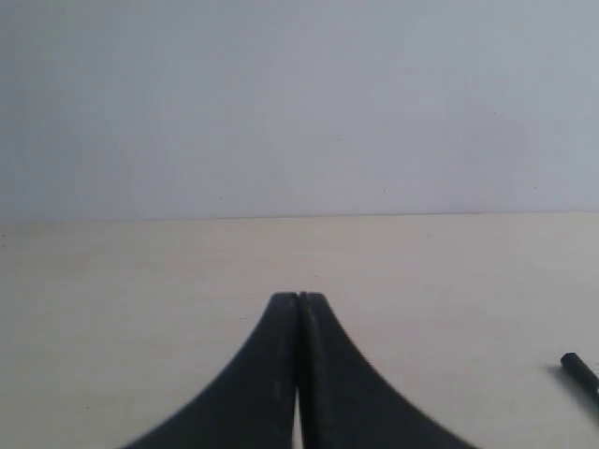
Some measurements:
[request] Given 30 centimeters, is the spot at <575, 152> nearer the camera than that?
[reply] No
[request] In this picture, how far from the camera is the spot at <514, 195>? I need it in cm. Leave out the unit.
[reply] 71.6
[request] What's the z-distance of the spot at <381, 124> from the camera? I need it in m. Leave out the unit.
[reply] 0.652
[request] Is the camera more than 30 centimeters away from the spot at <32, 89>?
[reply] Yes
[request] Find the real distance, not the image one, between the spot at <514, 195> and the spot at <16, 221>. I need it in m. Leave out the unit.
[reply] 0.752
